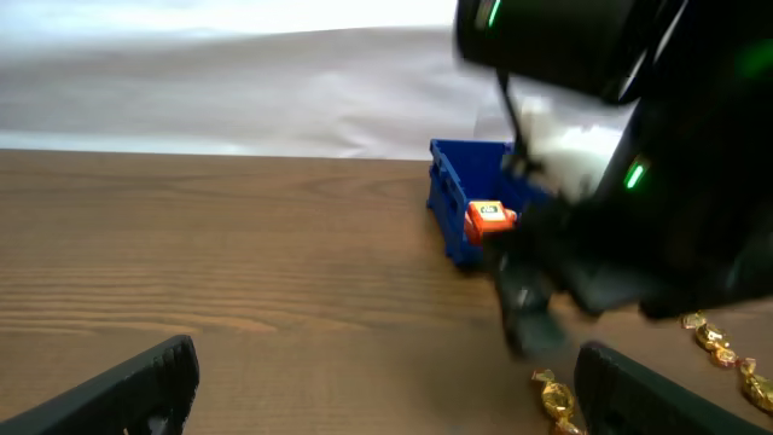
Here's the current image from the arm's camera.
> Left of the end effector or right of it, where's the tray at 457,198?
The tray at 457,198? right.
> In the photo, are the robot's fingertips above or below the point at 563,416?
In the photo, the robot's fingertips are above the point at 563,416.
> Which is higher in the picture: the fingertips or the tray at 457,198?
In the picture, the tray at 457,198 appears higher than the fingertips.
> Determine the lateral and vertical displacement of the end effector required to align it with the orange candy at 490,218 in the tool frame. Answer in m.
Move 0.10 m right and 0.10 m down.
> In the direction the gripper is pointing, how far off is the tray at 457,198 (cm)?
29 cm along the approach axis.
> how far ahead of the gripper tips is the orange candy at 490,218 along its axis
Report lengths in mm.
292 mm or so.
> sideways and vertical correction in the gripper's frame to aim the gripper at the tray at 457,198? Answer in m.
The gripper should go 0.06 m right and 0.08 m down.
